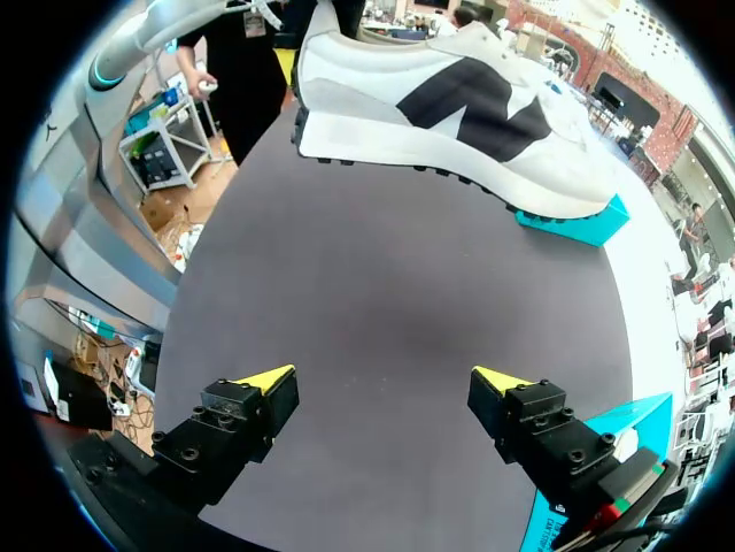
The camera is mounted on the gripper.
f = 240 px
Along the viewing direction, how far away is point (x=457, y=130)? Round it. 12 cm
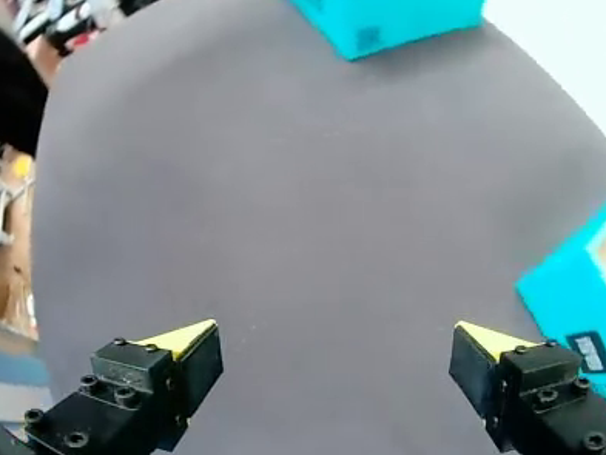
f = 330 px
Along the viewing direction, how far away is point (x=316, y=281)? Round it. 35 cm
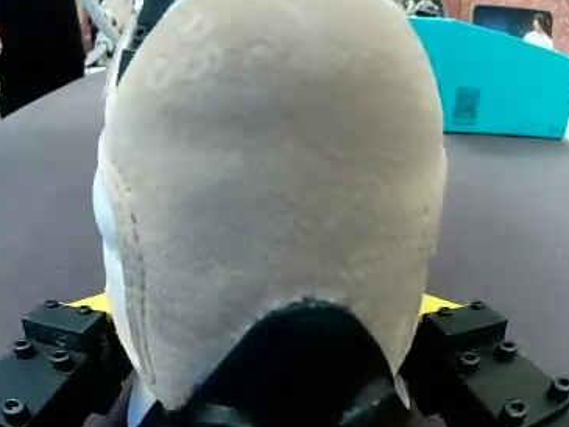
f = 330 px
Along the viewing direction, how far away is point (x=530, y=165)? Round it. 30 cm
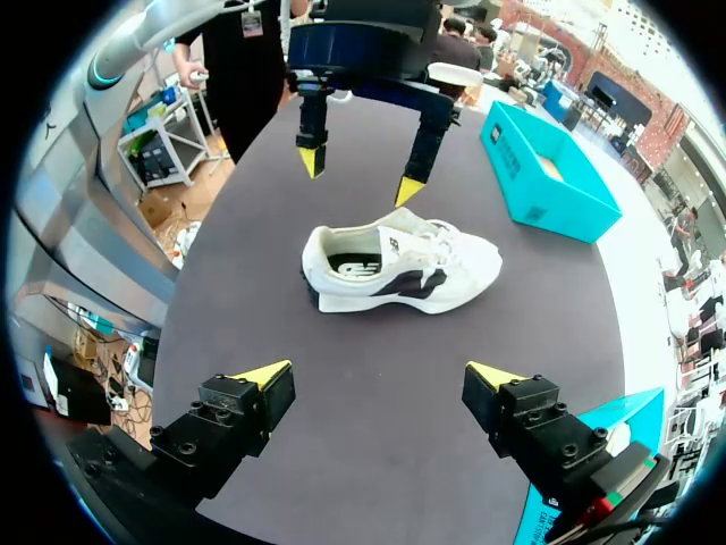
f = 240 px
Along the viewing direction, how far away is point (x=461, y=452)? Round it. 25 cm
